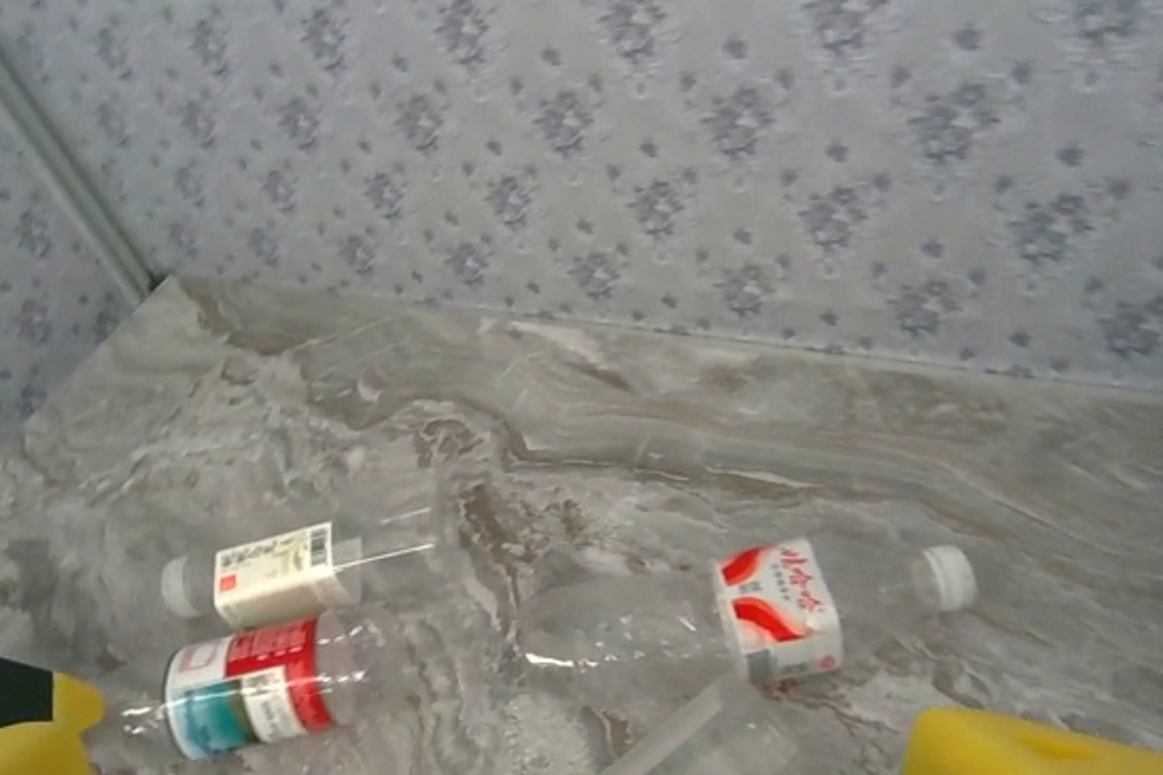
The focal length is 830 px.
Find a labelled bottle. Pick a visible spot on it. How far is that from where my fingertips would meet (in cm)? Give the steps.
Where the fingertips would meet: pixel (496, 754), depth: about 9.3 cm
Labelled bottle: pixel (293, 678), depth: about 44.6 cm
Ahead = object depth - fingertip depth = 44.6 - 9.3 = 35.3 cm
Right of the fingertips: about -10.5 cm
Down from the fingertips: about 9.3 cm
Distance = sqrt(ahead^2 + right^2 + down^2) = sqrt(35.3^2 + (-10.5)^2 + 9.3^2) = 38.0 cm
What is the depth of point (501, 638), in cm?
49.5
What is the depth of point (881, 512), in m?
0.48
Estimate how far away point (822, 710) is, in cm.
42.0
